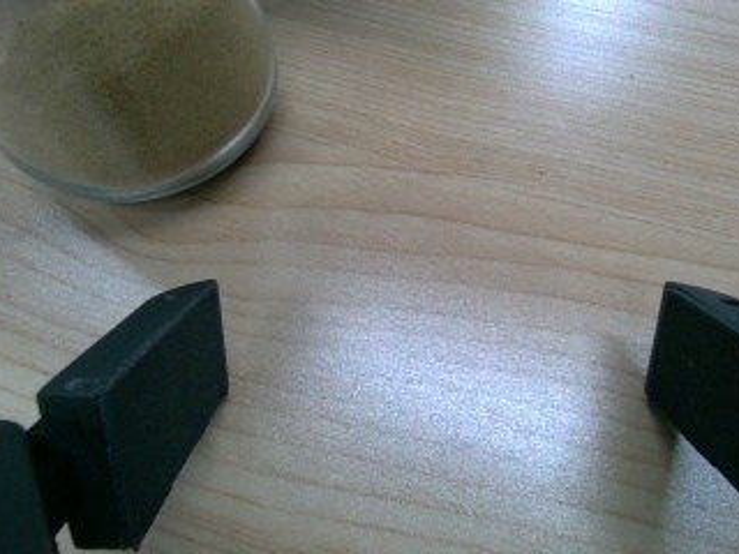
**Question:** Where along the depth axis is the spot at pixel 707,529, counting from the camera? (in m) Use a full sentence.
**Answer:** The picture puts the spot at pixel 707,529 at a depth of 0.088 m.

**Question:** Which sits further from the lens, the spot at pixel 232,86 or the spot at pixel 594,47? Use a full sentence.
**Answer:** Of the spot at pixel 594,47 and the spot at pixel 232,86, the one sitting further away is the spot at pixel 594,47.

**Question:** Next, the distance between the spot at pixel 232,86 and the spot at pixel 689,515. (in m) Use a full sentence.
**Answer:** The segment joining the spot at pixel 232,86 and the spot at pixel 689,515 has a length of 0.125 m.

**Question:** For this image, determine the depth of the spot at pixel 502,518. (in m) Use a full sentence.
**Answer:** The distance between the lens and the spot at pixel 502,518 is 0.090 m.

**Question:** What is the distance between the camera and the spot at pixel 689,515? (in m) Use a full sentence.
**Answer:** Looking through the camera, the spot at pixel 689,515 is about 0.089 m away.

